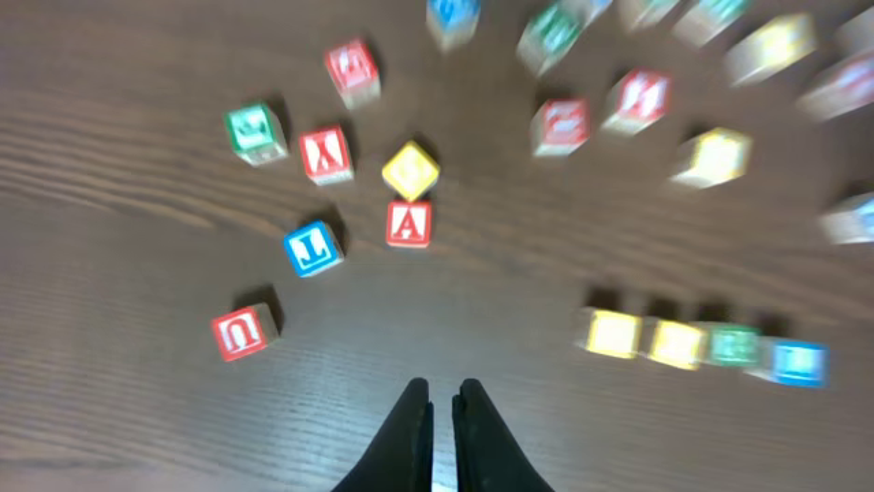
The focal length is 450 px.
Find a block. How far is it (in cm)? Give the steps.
Location: (314, 250)
Edge pixels: (289, 259), (334, 239)
Size in pixels = sqrt((334 - 289)**2 + (259 - 239)**2) = 49 px
Actual size ~ 3.4 cm
Depth = focal length * actual size / size in pixels = 450 * 3.4 / 49 = 31.2 cm
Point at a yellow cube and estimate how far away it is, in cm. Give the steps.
Location: (411, 171)
Edge pixels: (395, 157), (428, 188)
Size in pixels = sqrt((428 - 395)**2 + (188 - 157)**2) = 45 px
Actual size ~ 3.2 cm
Depth = focal length * actual size / size in pixels = 450 * 3.2 / 45 = 32.0 cm
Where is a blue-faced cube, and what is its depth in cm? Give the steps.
Location: (794, 361)
Edge pixels: (784, 385), (792, 340)
Size in pixels = sqrt((792 - 784)**2 + (385 - 340)**2) = 46 px
Actual size ~ 3.3 cm
Depth = focal length * actual size / size in pixels = 450 * 3.3 / 46 = 32.3 cm
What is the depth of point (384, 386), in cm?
33.7
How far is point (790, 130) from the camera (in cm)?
36.0
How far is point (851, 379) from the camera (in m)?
0.353
